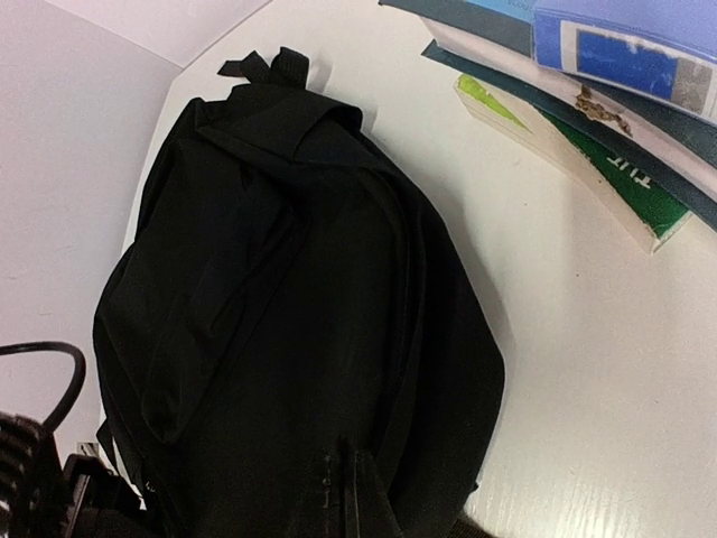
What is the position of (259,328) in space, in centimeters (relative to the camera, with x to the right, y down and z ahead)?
(-5.3, 3.4, 21.9)

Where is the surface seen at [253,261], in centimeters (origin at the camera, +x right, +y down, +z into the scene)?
(-5.7, -0.5, 22.4)

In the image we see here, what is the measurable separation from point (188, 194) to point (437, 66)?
0.203 meters

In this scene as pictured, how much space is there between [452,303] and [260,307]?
11.2 centimetres

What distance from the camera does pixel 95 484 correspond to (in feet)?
0.431

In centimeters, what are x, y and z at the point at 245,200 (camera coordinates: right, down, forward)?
(-6.5, -4.3, 23.1)

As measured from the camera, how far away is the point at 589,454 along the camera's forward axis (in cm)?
13.3

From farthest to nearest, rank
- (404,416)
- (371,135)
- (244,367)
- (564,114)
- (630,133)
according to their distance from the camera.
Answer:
(371,135) > (244,367) > (404,416) > (564,114) > (630,133)

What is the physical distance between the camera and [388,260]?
6.92 inches

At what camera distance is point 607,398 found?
0.135 metres

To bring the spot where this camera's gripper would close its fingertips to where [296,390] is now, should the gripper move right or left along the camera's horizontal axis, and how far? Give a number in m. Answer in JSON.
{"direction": "left", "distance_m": 0.030}

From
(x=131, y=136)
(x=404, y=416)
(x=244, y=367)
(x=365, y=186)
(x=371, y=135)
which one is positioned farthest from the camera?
(x=131, y=136)

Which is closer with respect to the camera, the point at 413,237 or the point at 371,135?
the point at 413,237

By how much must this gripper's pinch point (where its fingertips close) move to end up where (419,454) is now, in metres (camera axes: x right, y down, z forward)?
(0.029, 0.032, 0.064)

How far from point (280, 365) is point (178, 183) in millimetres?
176

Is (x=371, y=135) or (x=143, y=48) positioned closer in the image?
(x=371, y=135)

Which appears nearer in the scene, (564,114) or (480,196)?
(564,114)

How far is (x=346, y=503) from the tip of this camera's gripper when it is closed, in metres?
0.027

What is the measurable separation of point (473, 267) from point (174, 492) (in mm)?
242

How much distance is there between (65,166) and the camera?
20.25 inches

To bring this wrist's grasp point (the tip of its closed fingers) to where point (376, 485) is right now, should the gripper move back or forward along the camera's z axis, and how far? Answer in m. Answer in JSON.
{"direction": "back", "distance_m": 0.018}

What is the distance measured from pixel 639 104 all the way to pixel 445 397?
0.136 metres

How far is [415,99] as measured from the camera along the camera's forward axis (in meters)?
0.242

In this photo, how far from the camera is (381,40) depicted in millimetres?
279

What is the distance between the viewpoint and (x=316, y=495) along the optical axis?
7.1cm

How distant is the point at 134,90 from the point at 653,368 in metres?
0.826

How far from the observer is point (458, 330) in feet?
0.548
